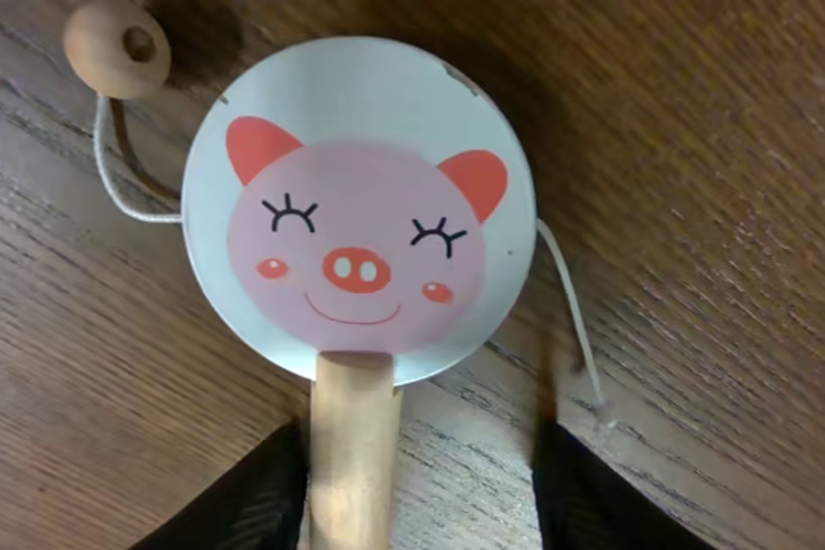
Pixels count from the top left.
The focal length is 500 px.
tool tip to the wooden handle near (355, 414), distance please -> It's 2.4 cm.
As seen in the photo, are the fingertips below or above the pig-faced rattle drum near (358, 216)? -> In the photo, the fingertips are below the pig-faced rattle drum near (358, 216).
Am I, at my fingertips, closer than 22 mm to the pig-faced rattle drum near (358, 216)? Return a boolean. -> false
